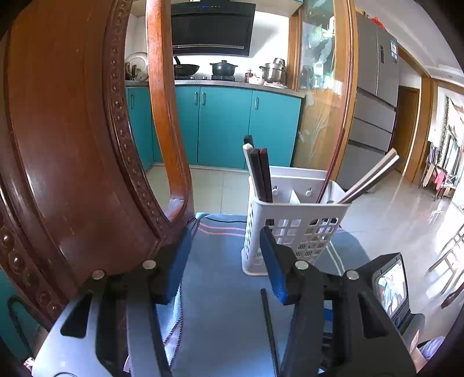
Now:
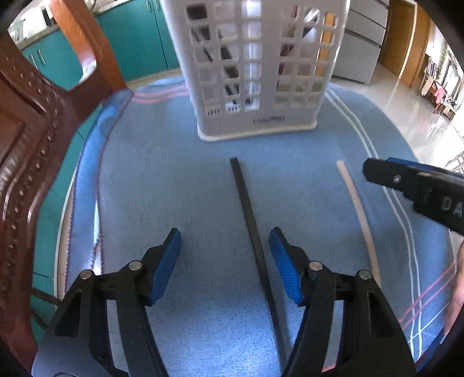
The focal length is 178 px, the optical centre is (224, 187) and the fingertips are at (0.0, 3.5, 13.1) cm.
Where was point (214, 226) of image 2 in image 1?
[248, 329]
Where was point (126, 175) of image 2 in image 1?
[197, 287]
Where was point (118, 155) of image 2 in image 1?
[191, 273]
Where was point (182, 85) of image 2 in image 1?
[232, 225]
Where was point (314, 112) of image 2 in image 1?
[313, 262]
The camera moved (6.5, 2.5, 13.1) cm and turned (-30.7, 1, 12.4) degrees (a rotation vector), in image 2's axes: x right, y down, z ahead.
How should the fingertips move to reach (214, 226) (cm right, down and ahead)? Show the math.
Same point in image 1: (248, 329)
Lens distortion: too large to triangulate
Depth ≈ 12.8 cm
Right of the camera = (x − centre x) × depth / focal length = (214 − 224) × 12.8 / 178 = -0.7 cm
Down from the camera = (y − centre y) × depth / focal length = (226 − 187) × 12.8 / 178 = 2.8 cm
Offset = (right, down, depth) − fingertips = (-0.7, 2.8, 12.8) − (0.0, 3.5, 13.1) = (-0.7, -0.7, -0.3) cm
Is that point where the fingertips would close? yes
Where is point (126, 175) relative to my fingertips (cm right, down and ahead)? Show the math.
Same point in image 1: (197, 287)
Lens distortion: too large to triangulate
Depth ≈ 14.9 cm
Right of the camera ≈ -9.1 cm
Down from the camera ≈ -1.0 cm
Offset = (right, down, depth) − fingertips = (-9.1, -1.0, 14.9) − (0.0, 3.5, 13.1) = (-9.1, -4.5, 1.8) cm
Is that point where the fingertips would close? no
